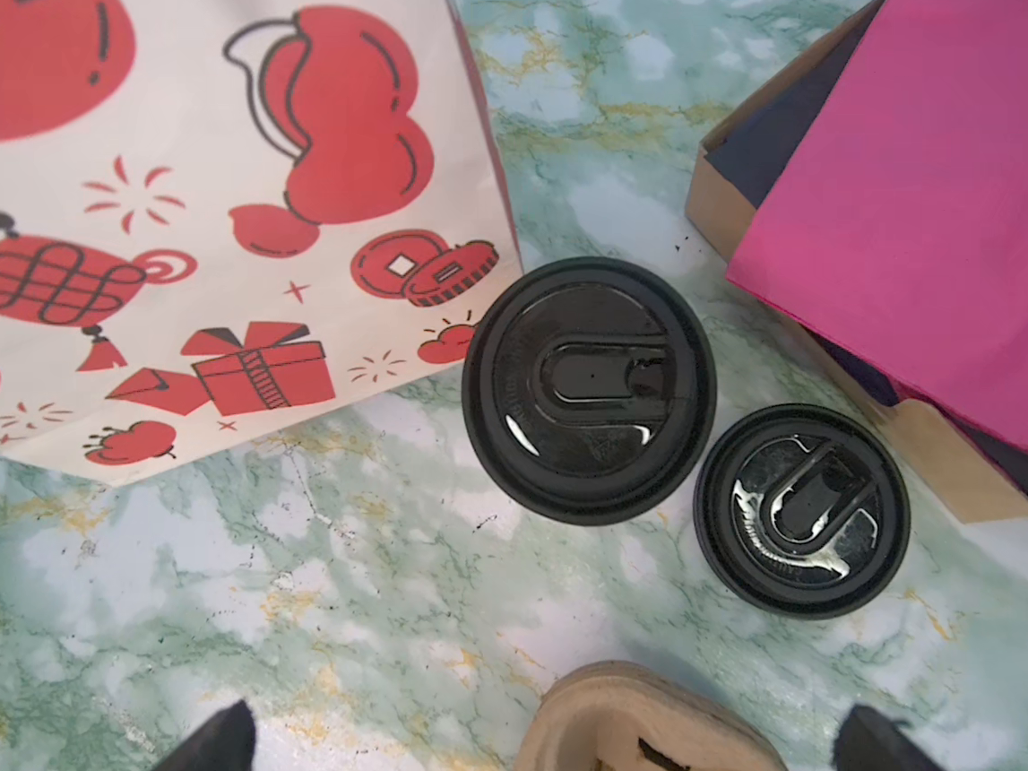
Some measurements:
[request] Which is at a greater distance from the camera, the gift bag or the black round plastic sip lid at x=591, y=359?
[reply] black round plastic sip lid
[request] How wide does the black round plastic sip lid at x=591, y=359 measure? I need it in mm.
[reply] 85
